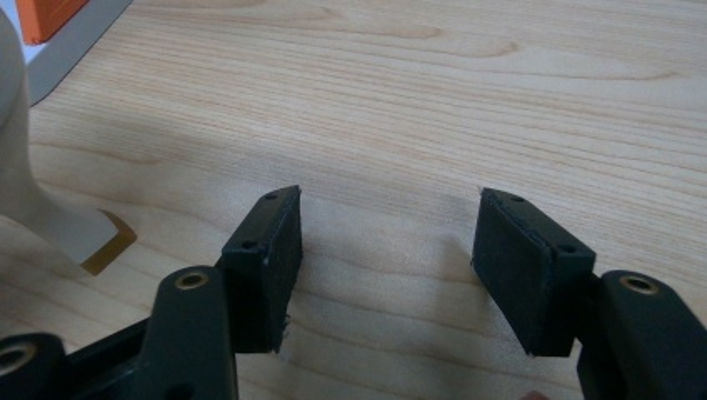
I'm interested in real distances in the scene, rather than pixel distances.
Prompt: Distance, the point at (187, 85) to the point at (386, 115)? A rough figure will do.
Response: 3 in

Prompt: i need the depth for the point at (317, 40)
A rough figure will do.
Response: 6 in

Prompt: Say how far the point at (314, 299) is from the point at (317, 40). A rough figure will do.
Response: 4 in

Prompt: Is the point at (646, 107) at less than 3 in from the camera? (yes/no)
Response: No

